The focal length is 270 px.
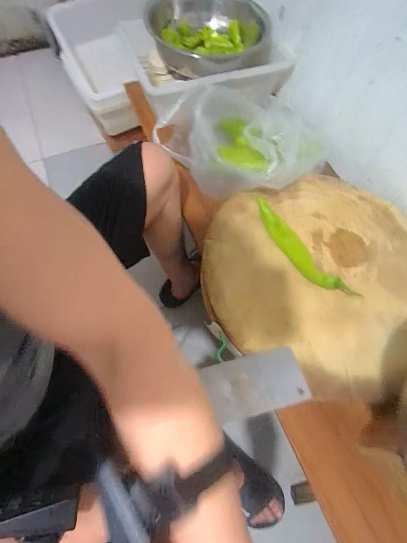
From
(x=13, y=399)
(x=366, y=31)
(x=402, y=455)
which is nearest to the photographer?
(x=13, y=399)

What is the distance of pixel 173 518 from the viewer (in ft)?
0.628

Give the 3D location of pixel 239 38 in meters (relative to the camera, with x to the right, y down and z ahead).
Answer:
(0.102, -0.669, 0.802)

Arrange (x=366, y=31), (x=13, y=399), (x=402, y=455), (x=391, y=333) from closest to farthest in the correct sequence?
(x=13, y=399) < (x=402, y=455) < (x=391, y=333) < (x=366, y=31)

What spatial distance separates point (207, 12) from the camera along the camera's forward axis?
802 millimetres

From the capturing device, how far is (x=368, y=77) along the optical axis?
2.004 feet

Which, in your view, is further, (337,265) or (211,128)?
(211,128)

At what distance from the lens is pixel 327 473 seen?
17.88 inches

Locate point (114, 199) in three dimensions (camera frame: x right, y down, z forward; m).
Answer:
(-0.164, -0.131, 0.495)

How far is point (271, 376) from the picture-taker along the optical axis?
1.433 feet

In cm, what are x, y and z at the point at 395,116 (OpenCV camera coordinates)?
(39.7, -32.0, 59.3)

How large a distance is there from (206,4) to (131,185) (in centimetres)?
75.4

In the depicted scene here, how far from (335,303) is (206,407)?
1.242 feet

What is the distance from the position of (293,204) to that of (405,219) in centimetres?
23.8

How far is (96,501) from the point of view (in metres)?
0.299

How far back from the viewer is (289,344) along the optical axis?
47.1cm

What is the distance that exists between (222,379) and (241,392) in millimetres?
34

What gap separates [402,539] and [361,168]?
0.704 metres

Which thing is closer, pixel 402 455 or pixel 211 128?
pixel 402 455

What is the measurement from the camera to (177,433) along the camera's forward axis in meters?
0.209

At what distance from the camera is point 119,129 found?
99.2 cm

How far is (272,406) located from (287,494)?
0.438 metres

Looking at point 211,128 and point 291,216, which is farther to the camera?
point 211,128
